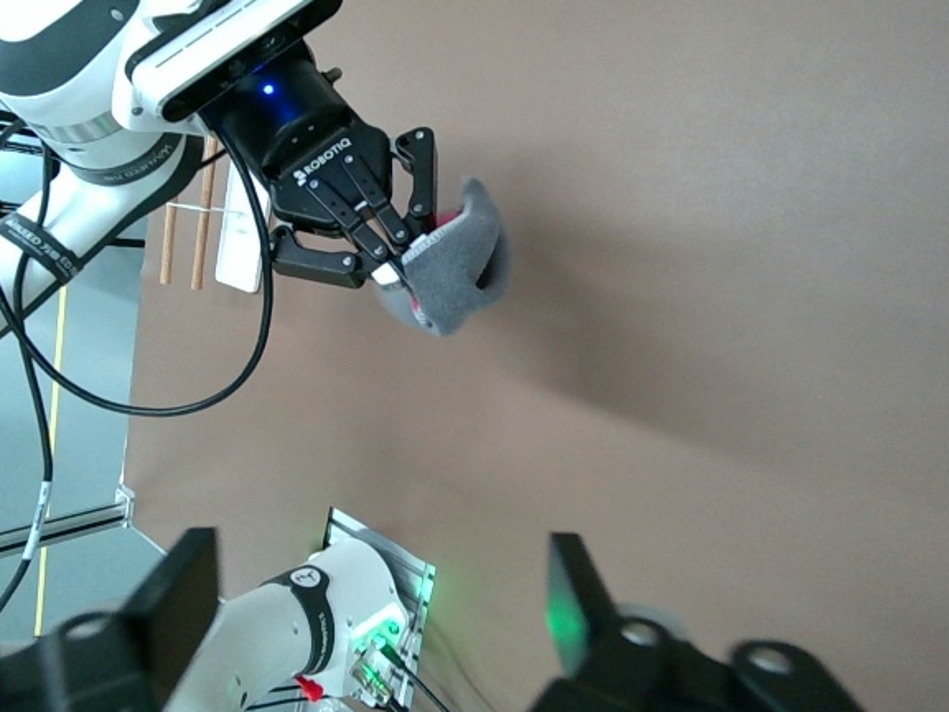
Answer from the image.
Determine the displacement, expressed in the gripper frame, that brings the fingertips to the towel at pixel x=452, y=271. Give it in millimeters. Right by 26mm, up by 62mm, forward by 240mm
